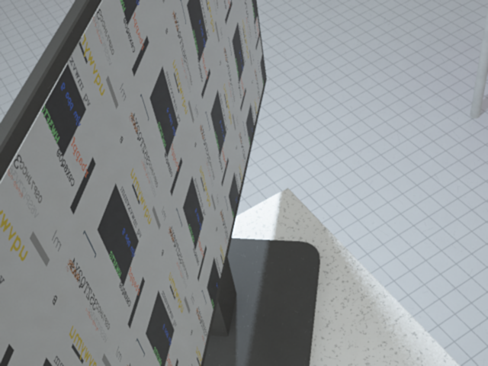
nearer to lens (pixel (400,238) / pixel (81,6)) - Pixel (81,6)
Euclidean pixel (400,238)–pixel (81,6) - 141.5 cm
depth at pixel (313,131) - 194.5 cm
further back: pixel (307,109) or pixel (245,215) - Pixel (307,109)
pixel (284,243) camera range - 78.5 cm
